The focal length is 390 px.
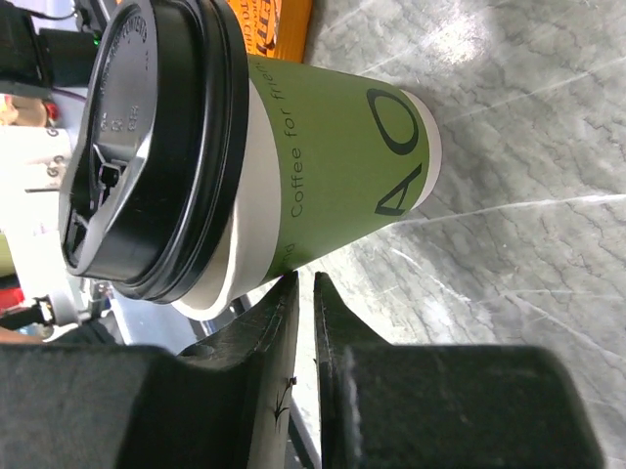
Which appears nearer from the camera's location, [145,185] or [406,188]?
[145,185]

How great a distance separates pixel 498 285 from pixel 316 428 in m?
0.20

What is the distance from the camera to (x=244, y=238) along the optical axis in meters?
0.09

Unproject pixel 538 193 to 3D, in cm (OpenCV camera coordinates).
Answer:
(8.0, -1.4, 14.0)

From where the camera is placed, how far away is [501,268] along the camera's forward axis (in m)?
0.16

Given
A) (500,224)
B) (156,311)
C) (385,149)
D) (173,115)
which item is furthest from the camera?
(156,311)

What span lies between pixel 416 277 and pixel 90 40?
1.551 feet

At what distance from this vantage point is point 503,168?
148 mm

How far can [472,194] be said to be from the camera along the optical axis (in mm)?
159

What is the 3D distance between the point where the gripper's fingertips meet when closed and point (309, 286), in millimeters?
112

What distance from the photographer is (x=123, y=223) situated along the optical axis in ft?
0.27

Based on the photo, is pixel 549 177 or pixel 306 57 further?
pixel 306 57

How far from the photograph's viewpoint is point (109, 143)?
0.344 ft

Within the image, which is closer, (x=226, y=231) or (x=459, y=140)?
(x=226, y=231)

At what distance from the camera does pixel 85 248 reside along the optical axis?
0.316ft

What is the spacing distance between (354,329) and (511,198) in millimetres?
95

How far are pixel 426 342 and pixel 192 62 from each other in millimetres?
167

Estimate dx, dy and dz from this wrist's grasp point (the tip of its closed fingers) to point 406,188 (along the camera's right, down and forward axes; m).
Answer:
(0.038, -0.035, -0.002)

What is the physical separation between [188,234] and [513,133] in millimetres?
122

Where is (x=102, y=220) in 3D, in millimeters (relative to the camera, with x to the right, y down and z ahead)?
(-50, -3, 87)

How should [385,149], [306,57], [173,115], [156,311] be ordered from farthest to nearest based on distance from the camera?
[156,311], [306,57], [385,149], [173,115]

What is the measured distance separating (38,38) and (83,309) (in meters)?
0.73

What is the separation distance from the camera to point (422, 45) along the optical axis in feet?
0.53

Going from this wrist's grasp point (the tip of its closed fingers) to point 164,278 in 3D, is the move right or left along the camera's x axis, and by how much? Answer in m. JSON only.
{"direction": "left", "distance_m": 0.032}

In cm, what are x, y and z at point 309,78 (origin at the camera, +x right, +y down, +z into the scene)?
(-0.3, -4.6, 11.4)

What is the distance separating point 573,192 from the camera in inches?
5.18

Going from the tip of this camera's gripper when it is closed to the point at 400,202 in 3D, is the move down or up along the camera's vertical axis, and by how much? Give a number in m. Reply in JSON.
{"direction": "up", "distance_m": 0.030}
